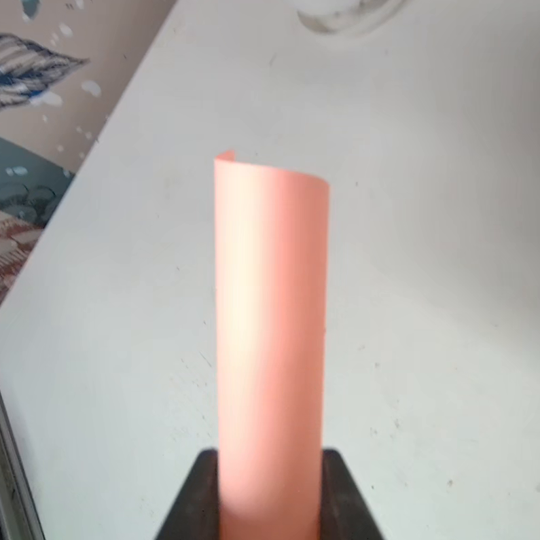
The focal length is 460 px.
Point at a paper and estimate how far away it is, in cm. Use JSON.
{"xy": [272, 205], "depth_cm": 7.1}
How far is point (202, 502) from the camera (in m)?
0.08
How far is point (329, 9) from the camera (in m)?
0.37
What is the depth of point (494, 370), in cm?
24.0
